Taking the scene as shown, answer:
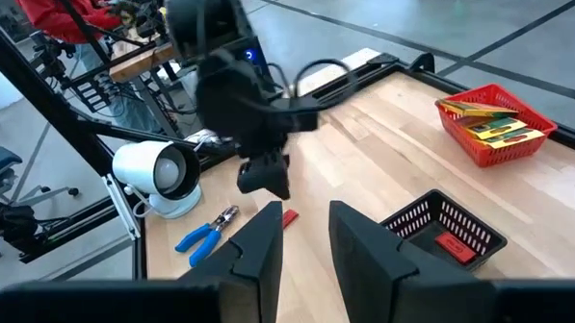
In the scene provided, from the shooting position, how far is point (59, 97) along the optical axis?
558 millimetres

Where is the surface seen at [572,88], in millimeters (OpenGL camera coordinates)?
(1589, 405, -1772)

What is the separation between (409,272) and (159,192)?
557 millimetres

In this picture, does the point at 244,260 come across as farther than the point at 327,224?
No

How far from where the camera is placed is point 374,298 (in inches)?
2.77

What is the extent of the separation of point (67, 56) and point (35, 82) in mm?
1631

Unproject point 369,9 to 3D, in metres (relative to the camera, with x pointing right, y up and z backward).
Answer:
(0.943, 1.761, -3.618)

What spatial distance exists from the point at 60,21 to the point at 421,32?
2.714m

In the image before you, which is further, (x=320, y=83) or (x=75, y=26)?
(x=75, y=26)

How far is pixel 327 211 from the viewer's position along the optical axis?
0.549m

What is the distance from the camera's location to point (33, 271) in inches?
77.87

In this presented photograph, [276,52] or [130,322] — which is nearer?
[130,322]

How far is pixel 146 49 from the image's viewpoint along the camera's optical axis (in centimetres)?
180.8

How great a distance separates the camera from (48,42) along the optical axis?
1695mm

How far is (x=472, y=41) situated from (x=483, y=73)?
480 millimetres

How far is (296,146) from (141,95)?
1.553m

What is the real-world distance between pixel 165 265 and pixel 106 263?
1.567 m

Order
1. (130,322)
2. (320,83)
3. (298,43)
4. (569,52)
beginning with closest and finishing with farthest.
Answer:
(130,322)
(320,83)
(569,52)
(298,43)

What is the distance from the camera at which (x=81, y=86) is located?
1781 millimetres

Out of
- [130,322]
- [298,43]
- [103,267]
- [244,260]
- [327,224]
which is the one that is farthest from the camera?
[298,43]

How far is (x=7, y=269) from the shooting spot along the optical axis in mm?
2076

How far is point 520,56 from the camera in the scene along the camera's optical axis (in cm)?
212.0

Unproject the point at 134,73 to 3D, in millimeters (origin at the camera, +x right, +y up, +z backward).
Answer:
(-881, 507, -1772)
